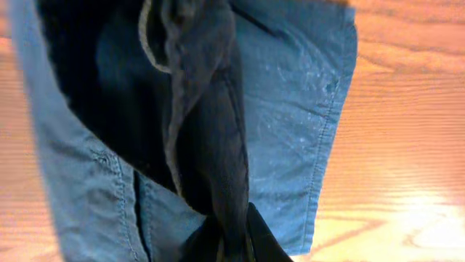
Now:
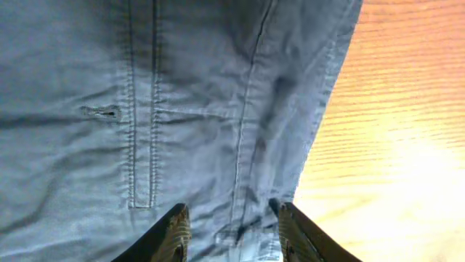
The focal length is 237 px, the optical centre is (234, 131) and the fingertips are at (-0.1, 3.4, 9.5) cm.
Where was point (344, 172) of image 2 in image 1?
[358, 200]
